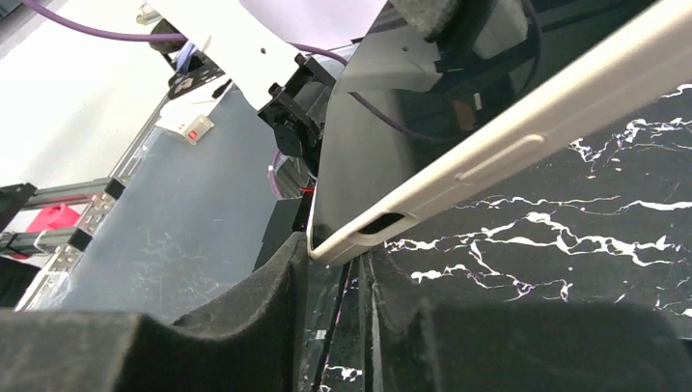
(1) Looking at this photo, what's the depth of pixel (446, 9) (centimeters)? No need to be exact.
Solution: Its depth is about 8cm.
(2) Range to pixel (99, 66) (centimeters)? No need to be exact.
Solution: Approximately 196cm.
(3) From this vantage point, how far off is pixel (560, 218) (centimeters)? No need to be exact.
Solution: Depth: 37cm.
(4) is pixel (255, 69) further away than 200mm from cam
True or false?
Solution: True
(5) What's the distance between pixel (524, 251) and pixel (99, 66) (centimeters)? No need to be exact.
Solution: My estimate is 216cm.
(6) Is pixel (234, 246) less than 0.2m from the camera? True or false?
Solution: False
